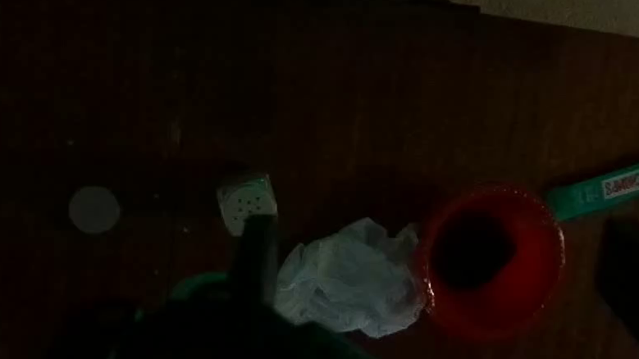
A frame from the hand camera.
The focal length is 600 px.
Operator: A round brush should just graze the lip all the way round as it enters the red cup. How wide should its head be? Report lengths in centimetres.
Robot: 13 centimetres
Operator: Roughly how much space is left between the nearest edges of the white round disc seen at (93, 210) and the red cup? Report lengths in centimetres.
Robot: 27 centimetres
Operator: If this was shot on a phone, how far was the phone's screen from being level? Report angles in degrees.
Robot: 12°
